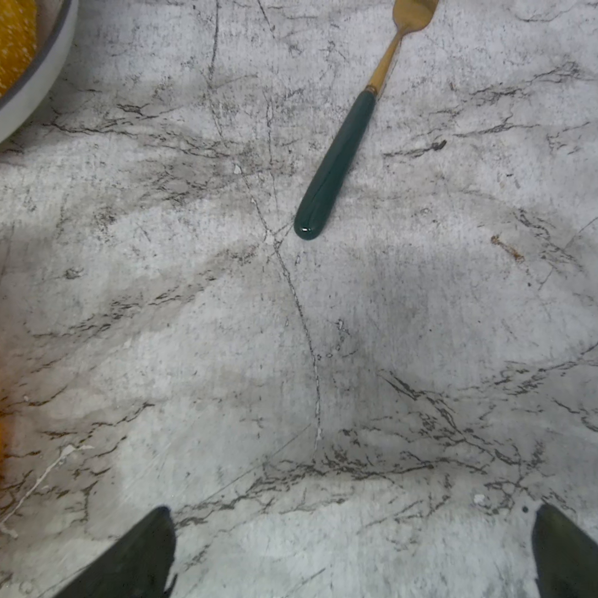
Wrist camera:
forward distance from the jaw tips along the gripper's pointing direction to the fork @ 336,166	13.9cm
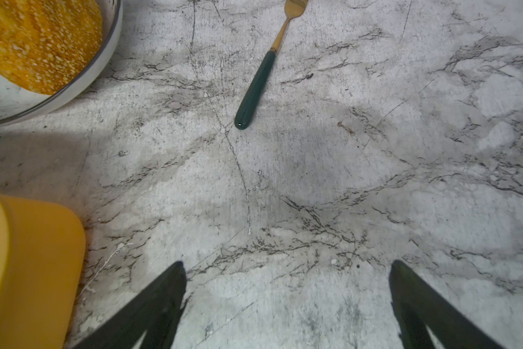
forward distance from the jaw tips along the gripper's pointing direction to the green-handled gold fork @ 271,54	17.9cm
